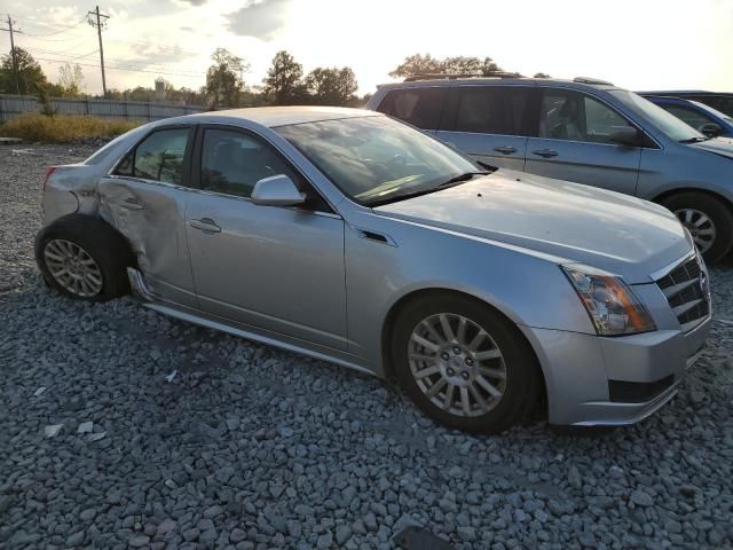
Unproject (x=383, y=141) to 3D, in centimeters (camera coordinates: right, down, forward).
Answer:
(11, -91, 404)

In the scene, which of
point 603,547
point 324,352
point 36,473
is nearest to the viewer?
point 603,547

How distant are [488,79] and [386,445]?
16.3 feet

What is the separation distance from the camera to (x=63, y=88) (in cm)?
6662

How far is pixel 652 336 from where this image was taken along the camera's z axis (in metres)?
2.67

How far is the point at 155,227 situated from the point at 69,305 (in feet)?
3.84

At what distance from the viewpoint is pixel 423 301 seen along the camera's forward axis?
3.01 meters

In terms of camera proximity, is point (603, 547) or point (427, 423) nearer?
point (603, 547)

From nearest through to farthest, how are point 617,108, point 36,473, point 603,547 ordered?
1. point 603,547
2. point 36,473
3. point 617,108

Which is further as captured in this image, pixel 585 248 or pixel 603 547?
pixel 585 248

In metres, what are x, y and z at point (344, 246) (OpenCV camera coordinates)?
(-0.12, -0.15, 3.24)

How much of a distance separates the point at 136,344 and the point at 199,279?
68cm

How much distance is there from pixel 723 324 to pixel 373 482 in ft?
10.0

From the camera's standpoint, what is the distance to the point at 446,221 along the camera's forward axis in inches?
122

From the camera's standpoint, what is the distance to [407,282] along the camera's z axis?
3.01 m

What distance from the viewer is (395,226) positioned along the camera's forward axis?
10.2ft

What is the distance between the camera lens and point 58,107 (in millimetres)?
34062

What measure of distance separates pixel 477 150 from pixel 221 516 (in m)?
5.06

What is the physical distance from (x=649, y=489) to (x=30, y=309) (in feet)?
14.5

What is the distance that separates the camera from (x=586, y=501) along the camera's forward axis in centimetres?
261

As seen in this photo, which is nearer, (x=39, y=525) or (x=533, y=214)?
(x=39, y=525)

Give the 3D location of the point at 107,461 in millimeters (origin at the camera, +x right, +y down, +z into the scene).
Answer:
(-1269, 910, 2910)

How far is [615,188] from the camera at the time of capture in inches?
235
